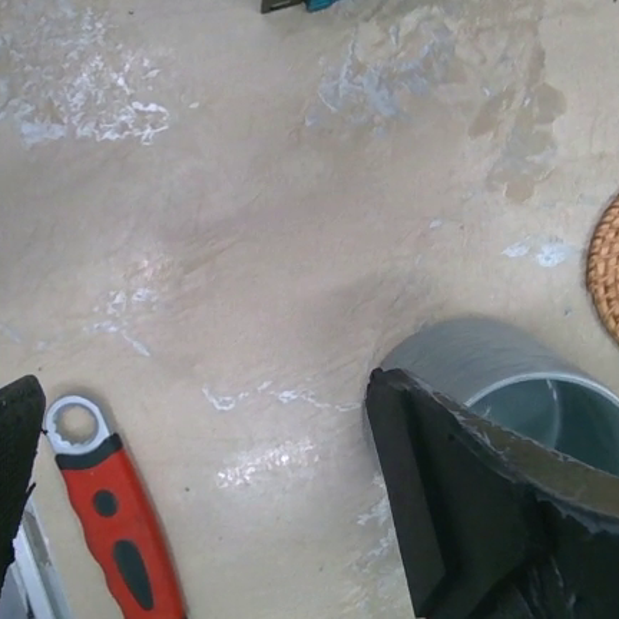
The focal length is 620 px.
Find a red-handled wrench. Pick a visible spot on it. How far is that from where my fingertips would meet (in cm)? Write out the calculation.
Where the fingertips would meet: at (216, 385), depth ≈ 14.8 cm
Red-handled wrench: at (106, 493), depth ≈ 30.1 cm
Ahead = object depth - fingertip depth = 30.1 - 14.8 = 15.3 cm
Right of the fingertips ≈ -6.2 cm
Down from the fingertips ≈ 7.9 cm
Total distance = sqrt(ahead^2 + right^2 + down^2) = sqrt(15.3^2 + (-6.2)^2 + 7.9^2) = 18.3 cm
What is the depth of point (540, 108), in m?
0.295
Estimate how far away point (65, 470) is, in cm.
30.1
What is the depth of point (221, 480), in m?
0.316
